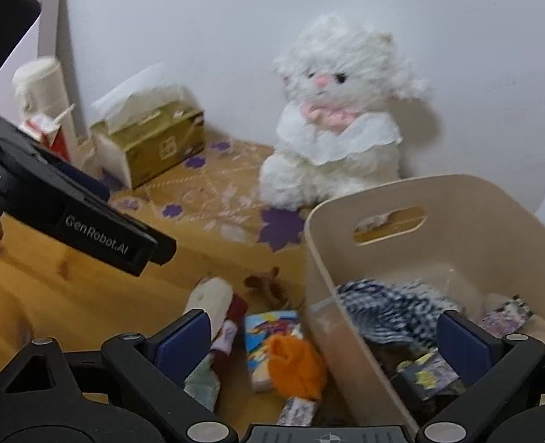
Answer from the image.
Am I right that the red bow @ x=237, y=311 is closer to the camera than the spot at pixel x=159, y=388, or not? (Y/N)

N

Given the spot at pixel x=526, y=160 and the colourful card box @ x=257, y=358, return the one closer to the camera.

colourful card box @ x=257, y=358

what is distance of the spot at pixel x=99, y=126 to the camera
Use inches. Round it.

19

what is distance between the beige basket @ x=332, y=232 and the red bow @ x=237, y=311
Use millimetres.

101

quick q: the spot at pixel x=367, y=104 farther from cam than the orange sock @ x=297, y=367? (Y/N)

Y

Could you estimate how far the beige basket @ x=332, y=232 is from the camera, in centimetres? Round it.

32

